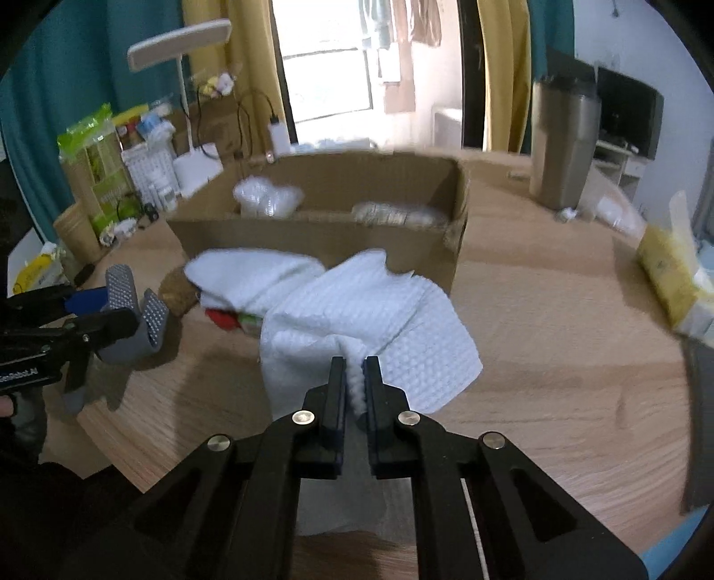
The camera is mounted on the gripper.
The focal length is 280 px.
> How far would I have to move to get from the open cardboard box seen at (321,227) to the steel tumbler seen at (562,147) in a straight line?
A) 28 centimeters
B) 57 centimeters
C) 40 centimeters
A)
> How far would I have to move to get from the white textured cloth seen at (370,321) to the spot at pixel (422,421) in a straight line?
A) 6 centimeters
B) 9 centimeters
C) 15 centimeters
A)
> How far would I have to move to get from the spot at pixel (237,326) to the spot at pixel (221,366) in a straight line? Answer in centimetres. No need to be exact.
3 centimeters.
